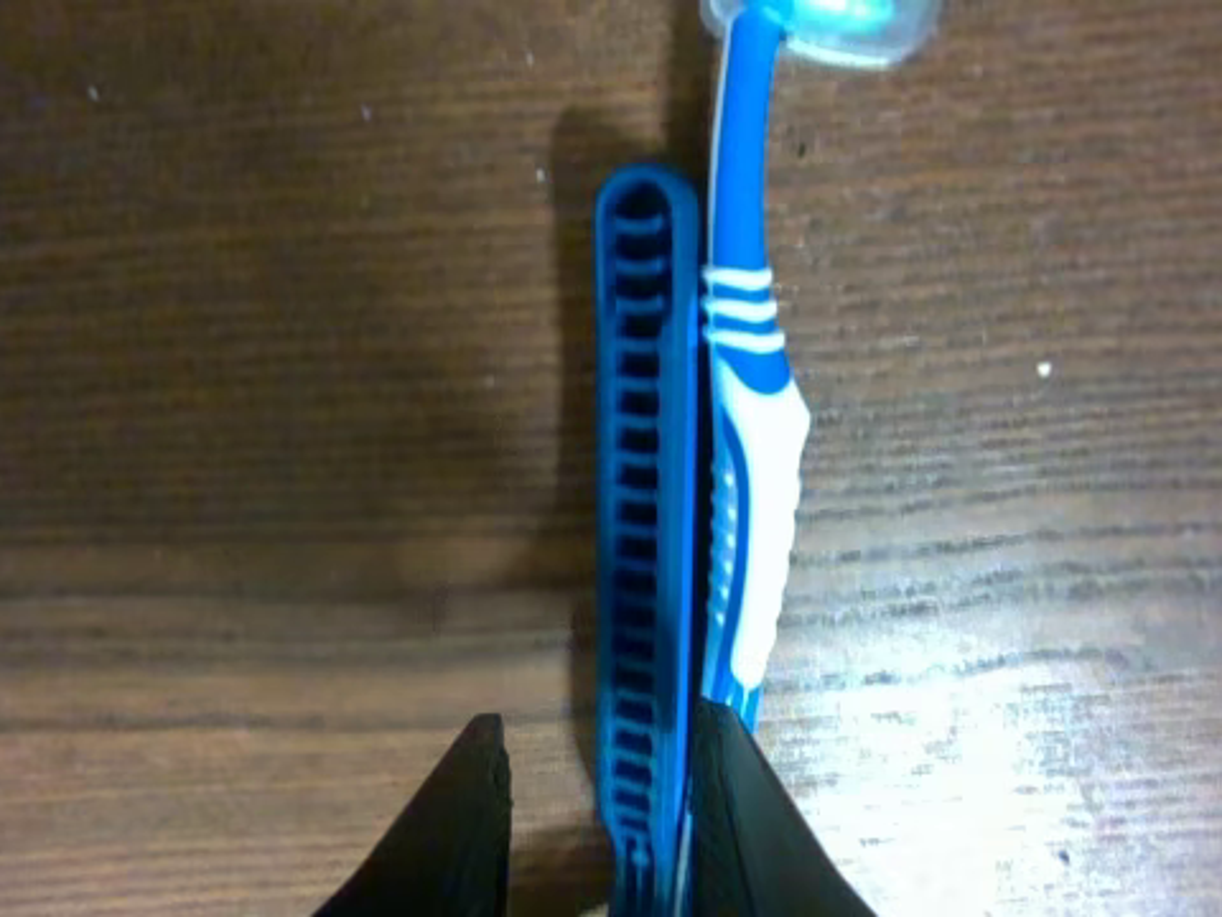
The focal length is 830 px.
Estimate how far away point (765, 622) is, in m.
0.101
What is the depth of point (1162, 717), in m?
0.119
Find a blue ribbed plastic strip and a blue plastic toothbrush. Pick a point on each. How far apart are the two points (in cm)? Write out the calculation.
Blue ribbed plastic strip: pixel (645, 233), depth ≈ 9.4 cm
Blue plastic toothbrush: pixel (759, 390), depth ≈ 9.5 cm
Difference in the image plane ≈ 2.2 cm
Depth difference = 9.5 - 9.4 = 0.1 cm
Straight-line distance = √(difference in the image plane² + depth difference²) = √(2.2² + 0.1²) = 2.2 cm
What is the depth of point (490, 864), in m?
0.081
